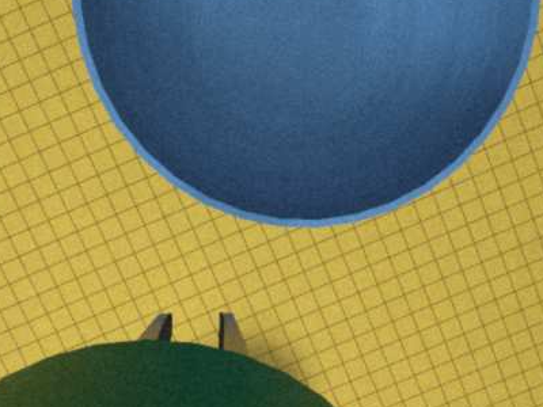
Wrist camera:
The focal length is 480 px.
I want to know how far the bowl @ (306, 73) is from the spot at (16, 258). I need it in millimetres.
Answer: 165 millimetres
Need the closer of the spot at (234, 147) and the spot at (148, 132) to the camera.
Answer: the spot at (148, 132)
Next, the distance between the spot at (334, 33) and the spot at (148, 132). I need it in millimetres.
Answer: 100 millimetres
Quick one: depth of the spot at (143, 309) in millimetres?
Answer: 234 millimetres
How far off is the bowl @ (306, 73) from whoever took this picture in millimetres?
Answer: 227 millimetres
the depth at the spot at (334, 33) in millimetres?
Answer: 226 millimetres
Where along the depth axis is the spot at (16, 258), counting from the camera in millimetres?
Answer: 227 millimetres
